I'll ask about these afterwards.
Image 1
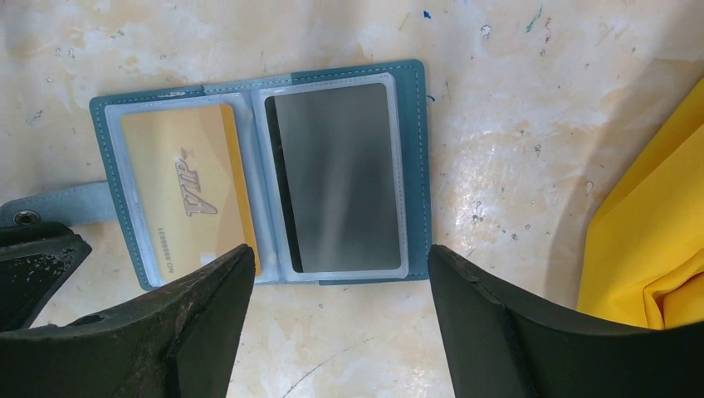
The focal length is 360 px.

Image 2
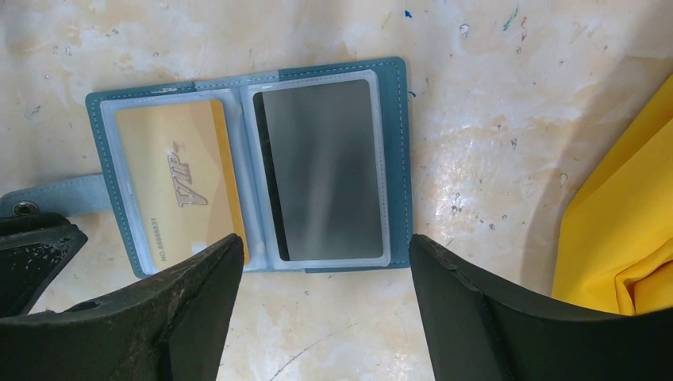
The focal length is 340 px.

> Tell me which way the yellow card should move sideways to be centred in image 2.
Right
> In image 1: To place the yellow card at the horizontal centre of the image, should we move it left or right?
Right
